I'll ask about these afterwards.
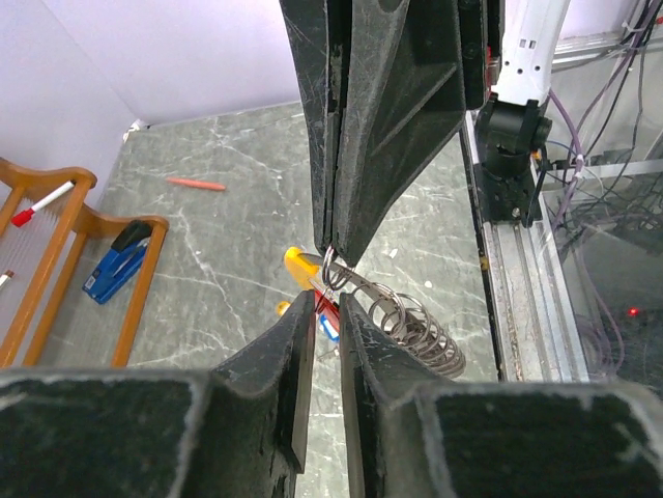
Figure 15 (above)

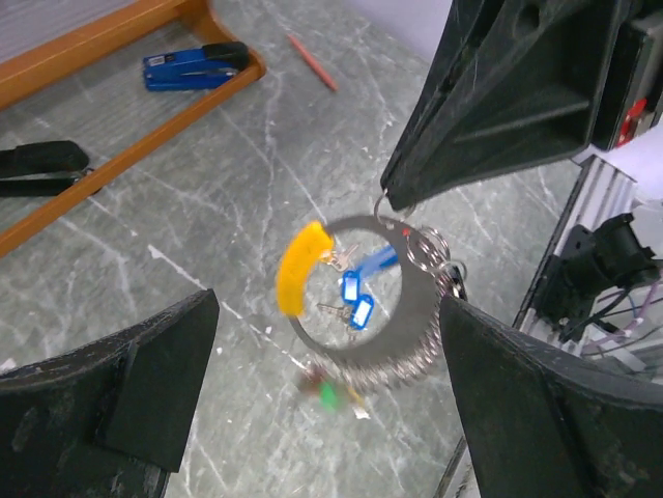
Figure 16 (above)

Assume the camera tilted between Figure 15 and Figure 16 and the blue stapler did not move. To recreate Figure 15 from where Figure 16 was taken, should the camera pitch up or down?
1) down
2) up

2

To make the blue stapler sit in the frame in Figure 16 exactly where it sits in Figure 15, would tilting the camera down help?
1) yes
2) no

2

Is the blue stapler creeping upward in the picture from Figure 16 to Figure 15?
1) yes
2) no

2

